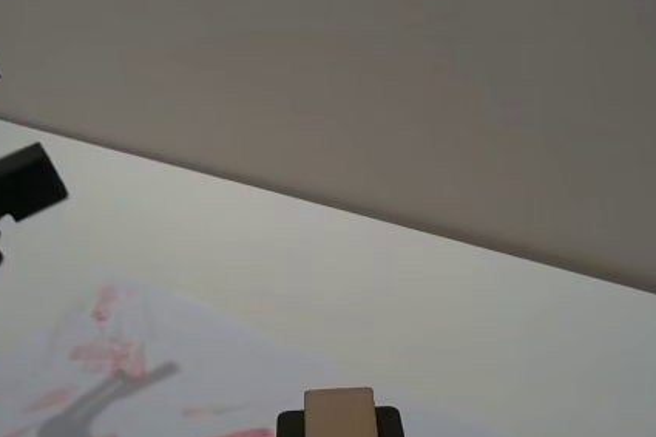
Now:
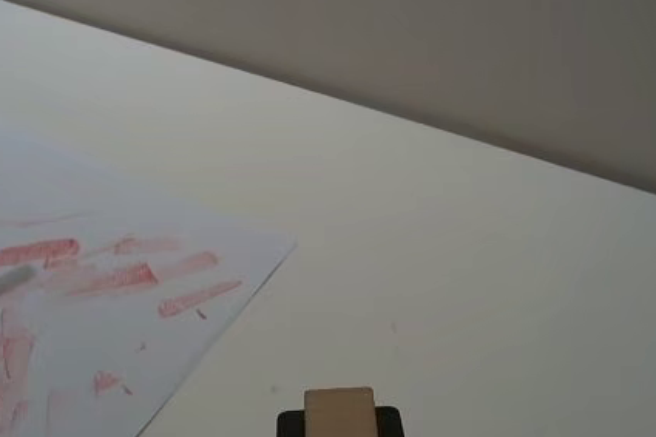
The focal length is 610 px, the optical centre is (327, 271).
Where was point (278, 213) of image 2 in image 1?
[468, 392]
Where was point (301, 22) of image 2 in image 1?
[463, 175]
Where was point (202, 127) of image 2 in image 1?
[375, 291]
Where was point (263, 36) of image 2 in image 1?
[421, 187]
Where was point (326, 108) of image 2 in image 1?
[496, 260]
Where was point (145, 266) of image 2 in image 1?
out of view
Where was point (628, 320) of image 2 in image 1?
out of view
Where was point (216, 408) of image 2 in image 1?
out of view
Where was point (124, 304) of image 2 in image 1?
out of view
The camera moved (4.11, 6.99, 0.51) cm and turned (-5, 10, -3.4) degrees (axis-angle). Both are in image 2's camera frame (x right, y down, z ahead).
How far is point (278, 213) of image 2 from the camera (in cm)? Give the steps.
Match in image 1: (468, 392)
Lens distortion: small
With the camera's turn undone = (468, 392) rotated by (5, -10, 3.4) degrees = (352, 340)
Disparity in y = 340 - 213 = 127 px
Pixels from centre = 340 - 271 = 69 px
Depth = (focal length * move down - pixels from centre * move ahead) / disparity = (610 * 6.99 - 69 * 0.51) / 127 = (4263.9 - 35.19) / 127 = 4228.71 / 127 = 33.3 cm
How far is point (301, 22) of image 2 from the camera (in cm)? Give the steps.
Match in image 1: (463, 175)
Lens distortion: small
With the camera's turn undone = (463, 175) rotated by (5, -10, 3.4) degrees = (363, 128)
Disparity in y = 128 - 22 = 106 px
Pixels from centre = 128 - 271 = -143 px
Depth = (focal length * move down - pixels from centre * move ahead) / disparity = (610 * 6.99 - (-143) * 0.51) / 106 = (4263.9 - (-72.93)) / 106 = 4336.83 / 106 = 40.9 cm
